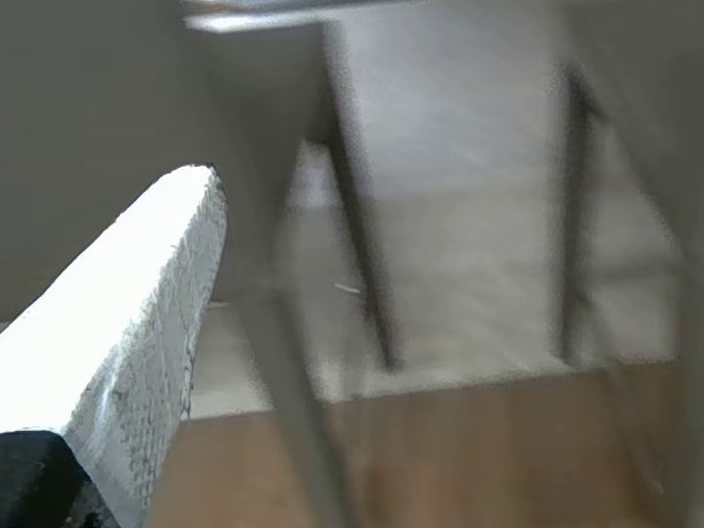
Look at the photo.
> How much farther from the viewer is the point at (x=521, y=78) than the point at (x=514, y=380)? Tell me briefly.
Looks like 73 cm.
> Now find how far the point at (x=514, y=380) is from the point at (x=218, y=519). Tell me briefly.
Approximately 46 cm.
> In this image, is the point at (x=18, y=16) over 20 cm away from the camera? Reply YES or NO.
YES.
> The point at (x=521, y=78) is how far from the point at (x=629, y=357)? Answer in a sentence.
I'd say 97 cm.
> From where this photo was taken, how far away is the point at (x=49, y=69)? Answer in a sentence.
I'd estimate 42 cm.
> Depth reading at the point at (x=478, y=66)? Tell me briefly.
194 cm from the camera.
